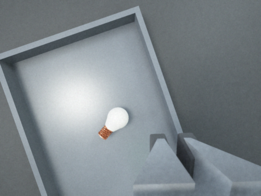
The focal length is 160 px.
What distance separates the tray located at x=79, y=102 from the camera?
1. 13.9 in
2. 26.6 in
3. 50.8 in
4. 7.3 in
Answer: 4.
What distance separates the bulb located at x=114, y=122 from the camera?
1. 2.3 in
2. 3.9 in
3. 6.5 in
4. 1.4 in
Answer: 3.
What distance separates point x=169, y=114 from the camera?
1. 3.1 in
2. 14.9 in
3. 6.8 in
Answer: 3.
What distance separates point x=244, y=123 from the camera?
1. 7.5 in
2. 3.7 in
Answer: 1.
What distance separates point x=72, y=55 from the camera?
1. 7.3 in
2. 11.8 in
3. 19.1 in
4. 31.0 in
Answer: 1.
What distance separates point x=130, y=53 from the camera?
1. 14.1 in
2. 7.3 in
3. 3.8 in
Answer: 2.
